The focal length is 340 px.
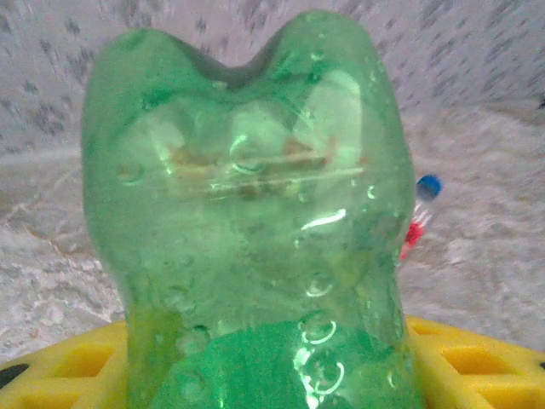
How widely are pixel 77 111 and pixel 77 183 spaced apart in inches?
3.28

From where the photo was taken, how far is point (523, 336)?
405mm

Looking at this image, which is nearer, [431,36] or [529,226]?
[431,36]

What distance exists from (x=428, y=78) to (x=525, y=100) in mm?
299

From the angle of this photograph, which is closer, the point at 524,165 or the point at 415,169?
the point at 415,169

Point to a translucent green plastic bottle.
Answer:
[247, 221]

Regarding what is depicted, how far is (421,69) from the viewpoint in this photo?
502 millimetres

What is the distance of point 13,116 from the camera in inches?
14.22

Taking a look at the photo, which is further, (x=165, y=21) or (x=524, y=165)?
(x=524, y=165)

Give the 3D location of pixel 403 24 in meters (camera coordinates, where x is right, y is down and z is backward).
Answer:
(0.158, -0.226, -0.414)

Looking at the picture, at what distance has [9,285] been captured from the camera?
32.2 cm

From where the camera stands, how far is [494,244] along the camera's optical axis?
46.3cm

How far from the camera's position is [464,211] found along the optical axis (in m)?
0.480

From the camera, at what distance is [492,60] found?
0.537 metres

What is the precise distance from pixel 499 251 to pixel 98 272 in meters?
0.507

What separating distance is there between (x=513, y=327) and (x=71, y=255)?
0.521 m

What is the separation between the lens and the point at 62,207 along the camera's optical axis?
0.368 m

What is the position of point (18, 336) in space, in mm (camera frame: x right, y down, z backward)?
(-238, 121, -304)
